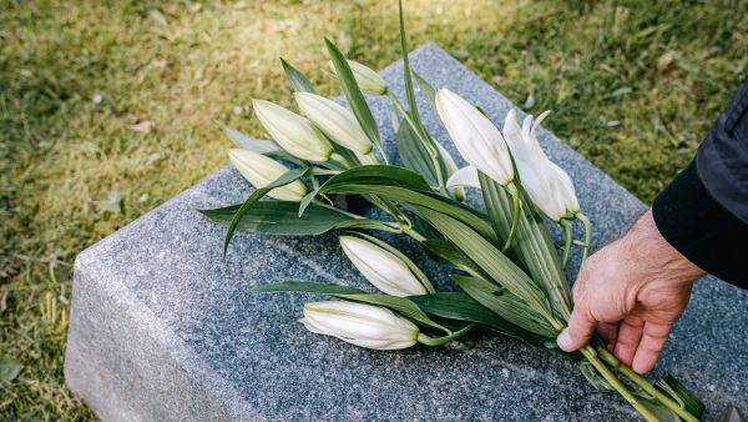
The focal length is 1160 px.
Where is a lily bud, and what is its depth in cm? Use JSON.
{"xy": [360, 325], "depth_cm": 99.3}
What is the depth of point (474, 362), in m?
1.06
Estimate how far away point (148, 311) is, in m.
1.08
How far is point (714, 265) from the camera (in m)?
0.92
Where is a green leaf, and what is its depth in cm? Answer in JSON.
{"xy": [354, 296], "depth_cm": 99.2}
